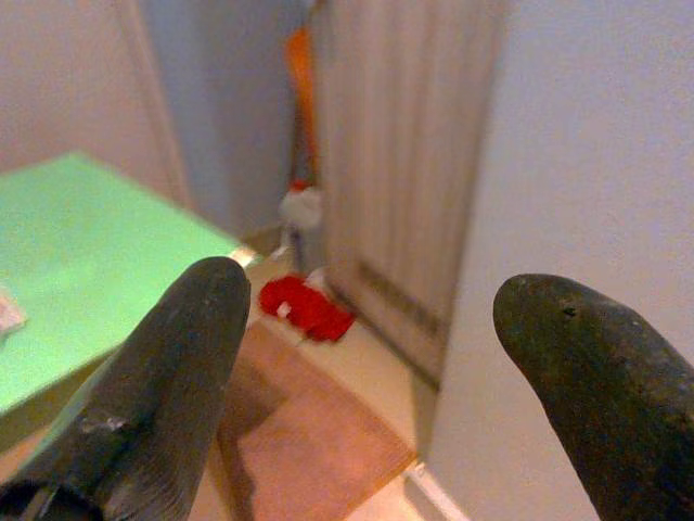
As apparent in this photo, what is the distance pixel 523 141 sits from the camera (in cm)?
34.8

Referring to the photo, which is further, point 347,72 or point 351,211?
point 351,211

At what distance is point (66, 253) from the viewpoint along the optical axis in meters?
0.456

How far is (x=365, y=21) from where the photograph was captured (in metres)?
0.668

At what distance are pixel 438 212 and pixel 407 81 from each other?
204mm

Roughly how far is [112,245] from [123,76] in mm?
607

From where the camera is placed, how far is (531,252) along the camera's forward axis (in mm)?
381

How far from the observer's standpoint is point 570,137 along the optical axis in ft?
1.032

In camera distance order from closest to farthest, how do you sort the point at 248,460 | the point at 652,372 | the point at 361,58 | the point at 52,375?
the point at 652,372, the point at 52,375, the point at 361,58, the point at 248,460

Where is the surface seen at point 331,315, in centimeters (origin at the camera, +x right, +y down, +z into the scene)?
(-3.7, 13.9, 106.4)

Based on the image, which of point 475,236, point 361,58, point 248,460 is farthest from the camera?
point 248,460

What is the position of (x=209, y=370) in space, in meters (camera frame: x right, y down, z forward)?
(-0.024, 0.019, 0.075)

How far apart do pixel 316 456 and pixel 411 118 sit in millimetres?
636

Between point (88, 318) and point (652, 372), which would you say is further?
point (88, 318)

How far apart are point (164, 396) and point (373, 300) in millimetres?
890

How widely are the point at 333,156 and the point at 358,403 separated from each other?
1.677ft

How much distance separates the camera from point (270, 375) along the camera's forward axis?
3.189 feet

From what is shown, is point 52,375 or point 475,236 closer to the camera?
point 52,375

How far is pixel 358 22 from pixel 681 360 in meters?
0.732

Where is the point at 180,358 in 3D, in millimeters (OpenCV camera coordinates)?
(-25, 15, 66)

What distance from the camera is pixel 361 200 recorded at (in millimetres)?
853

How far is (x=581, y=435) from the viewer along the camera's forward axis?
75mm

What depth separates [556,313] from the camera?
80 millimetres
